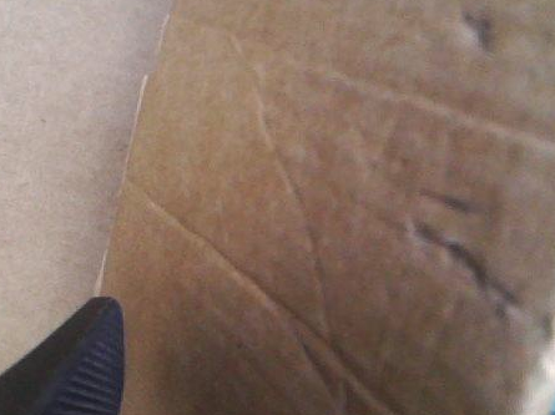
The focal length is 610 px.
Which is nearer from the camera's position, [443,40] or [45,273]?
[443,40]

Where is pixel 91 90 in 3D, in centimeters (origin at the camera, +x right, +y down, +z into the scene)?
(-4.9, -3.1, 15.9)

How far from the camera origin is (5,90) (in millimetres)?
161

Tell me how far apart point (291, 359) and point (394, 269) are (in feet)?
0.078

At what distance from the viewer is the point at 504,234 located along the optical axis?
0.228 feet

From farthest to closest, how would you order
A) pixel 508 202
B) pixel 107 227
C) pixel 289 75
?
pixel 107 227 → pixel 289 75 → pixel 508 202

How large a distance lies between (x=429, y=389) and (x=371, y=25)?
0.048m

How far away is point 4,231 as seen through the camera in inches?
6.78

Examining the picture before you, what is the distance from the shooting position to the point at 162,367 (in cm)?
12.3

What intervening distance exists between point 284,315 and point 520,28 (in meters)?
0.051

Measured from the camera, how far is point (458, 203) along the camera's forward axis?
0.074 m

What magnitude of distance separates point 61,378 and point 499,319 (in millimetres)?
59

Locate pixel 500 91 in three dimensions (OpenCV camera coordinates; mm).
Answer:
(25, -13, 70)

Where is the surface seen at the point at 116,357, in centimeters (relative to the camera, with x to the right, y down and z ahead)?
(-3.0, 2.8, 11.4)

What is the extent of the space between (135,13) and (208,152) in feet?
0.195

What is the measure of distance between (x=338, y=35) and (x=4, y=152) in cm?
11.4

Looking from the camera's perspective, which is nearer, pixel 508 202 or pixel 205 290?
pixel 508 202

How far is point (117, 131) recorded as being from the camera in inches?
6.38

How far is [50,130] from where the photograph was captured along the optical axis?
16.3cm

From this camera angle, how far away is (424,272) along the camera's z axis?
0.251 ft

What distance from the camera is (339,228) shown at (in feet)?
0.285

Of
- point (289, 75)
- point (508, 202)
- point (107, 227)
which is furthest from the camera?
point (107, 227)

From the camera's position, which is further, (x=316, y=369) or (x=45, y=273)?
(x=45, y=273)
